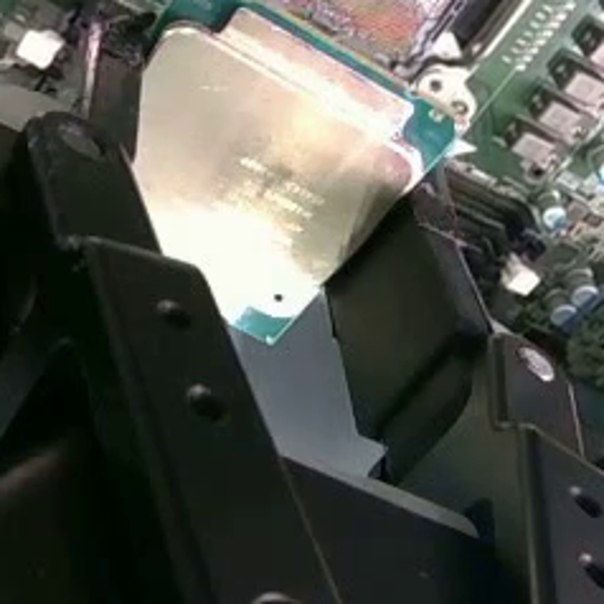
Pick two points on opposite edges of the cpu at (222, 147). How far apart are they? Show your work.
Real span ≈ 4.0 cm
Endpoints: (141, 98), (367, 234)
Apparent span = sqrt((367 - 141)^2 + (234 - 98)^2) = 264 px
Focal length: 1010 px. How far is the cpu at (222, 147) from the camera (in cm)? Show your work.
Distance from the camera = focal length * real span / apparent span = 1010 * 4.0 / 264 = 15.3 cm
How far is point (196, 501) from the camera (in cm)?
7.1
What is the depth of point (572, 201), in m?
0.28
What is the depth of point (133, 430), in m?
0.08
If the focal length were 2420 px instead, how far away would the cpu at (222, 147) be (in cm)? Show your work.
Distance from the camera = focal length * real span / apparent span = 2420 * 4.0 / 264 = 36.7 cm
